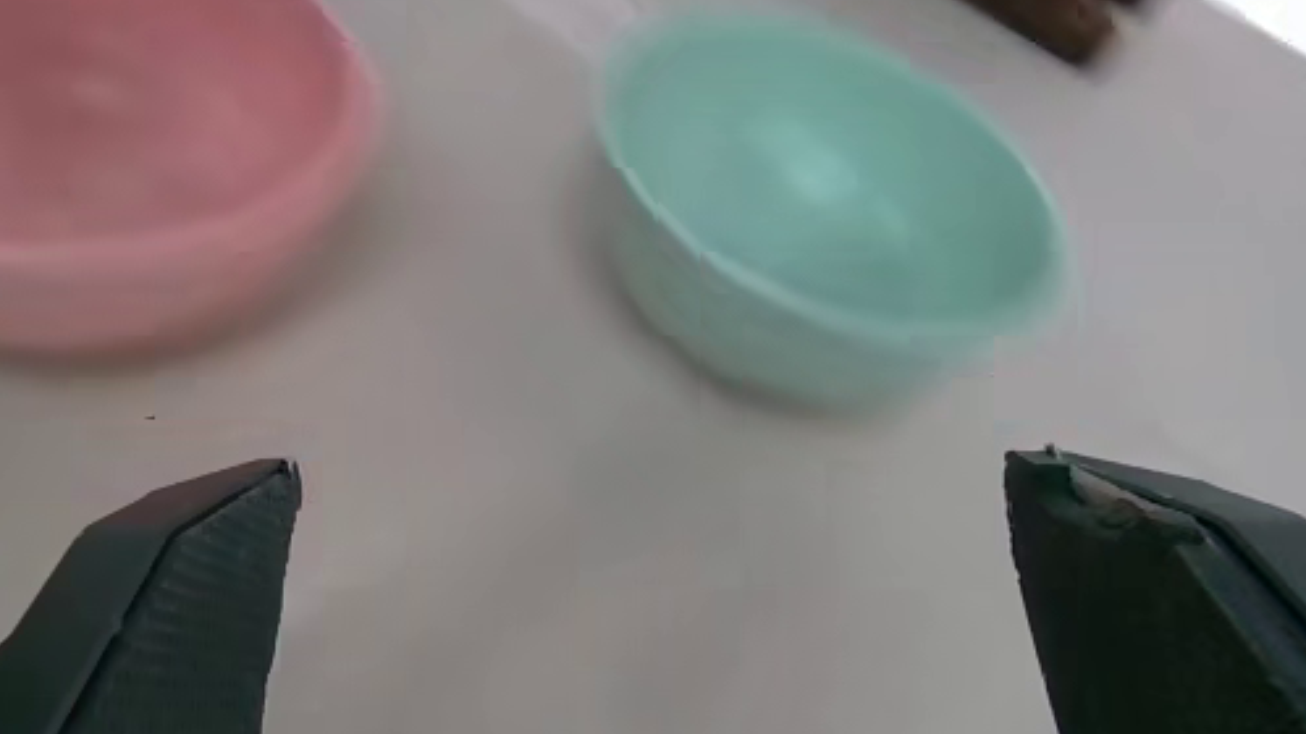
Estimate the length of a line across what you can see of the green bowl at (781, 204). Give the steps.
Physical size ≈ 12.2 cm
Edges: (598, 143), (1056, 295)
Size in the image = √((1056 − 598)² + (295 − 143)²) = 483 px
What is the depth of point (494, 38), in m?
0.371
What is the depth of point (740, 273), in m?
0.235
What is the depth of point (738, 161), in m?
0.327
